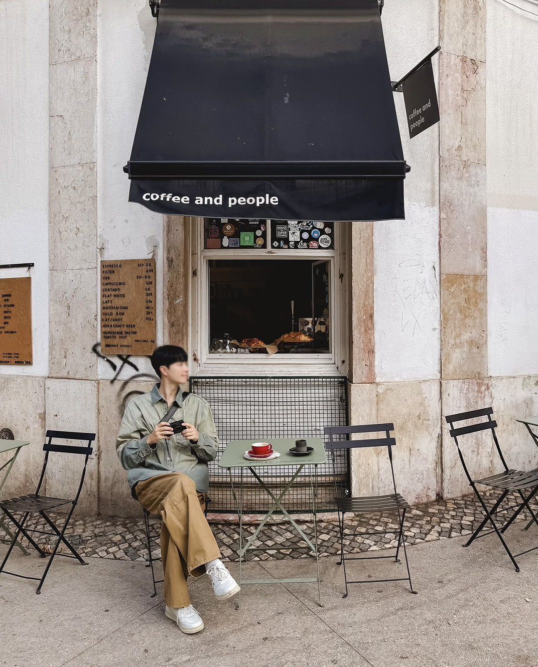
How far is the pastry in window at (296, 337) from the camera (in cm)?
569.1
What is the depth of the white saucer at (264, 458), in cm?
365.0
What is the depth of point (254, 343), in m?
5.680
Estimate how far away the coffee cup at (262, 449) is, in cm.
369.3
